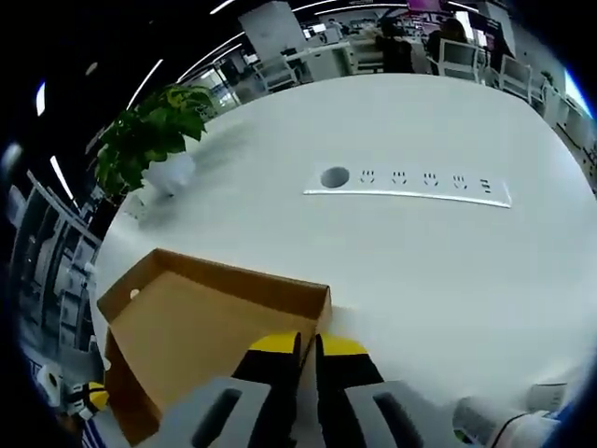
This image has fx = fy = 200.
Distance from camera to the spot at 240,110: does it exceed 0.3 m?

Yes.

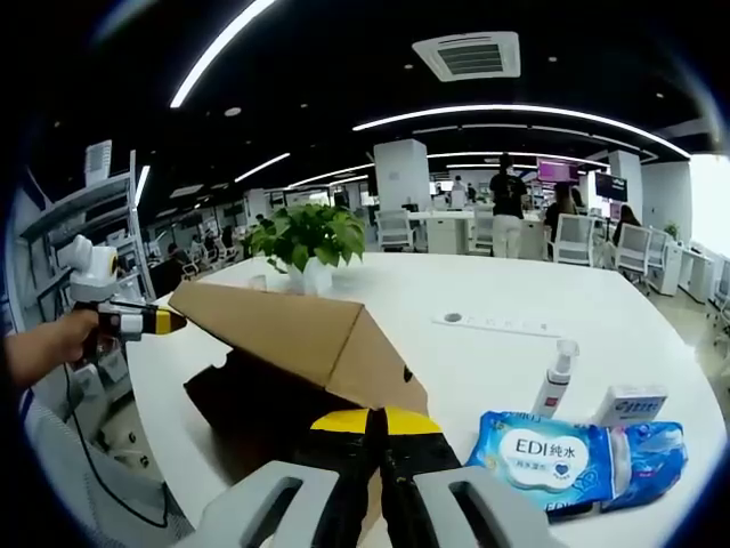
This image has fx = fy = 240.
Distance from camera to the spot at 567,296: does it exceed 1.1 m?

No.

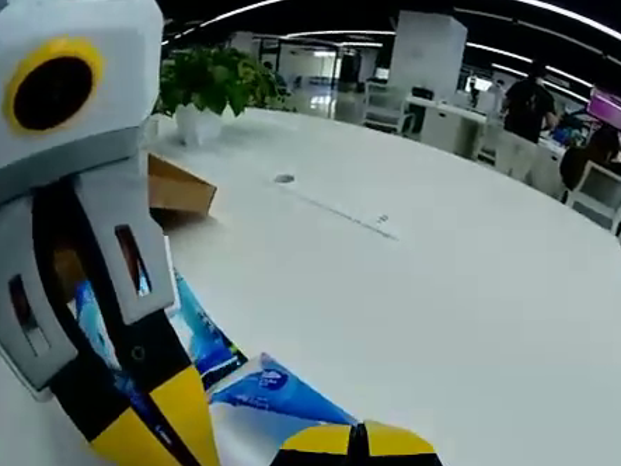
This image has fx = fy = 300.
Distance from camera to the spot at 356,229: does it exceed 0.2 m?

Yes.

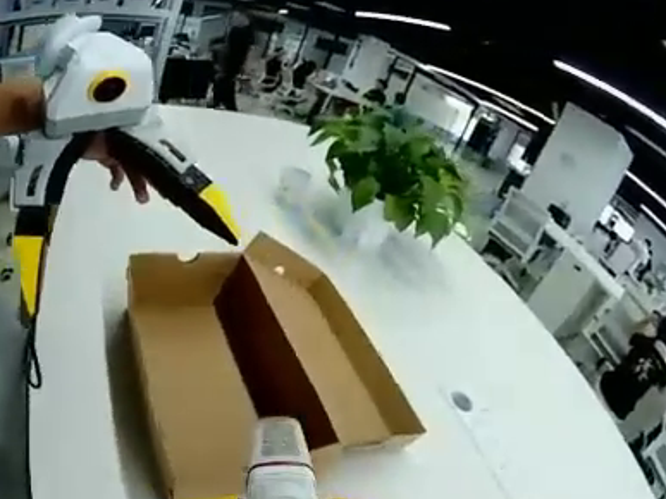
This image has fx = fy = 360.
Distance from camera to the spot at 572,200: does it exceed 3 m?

Yes.

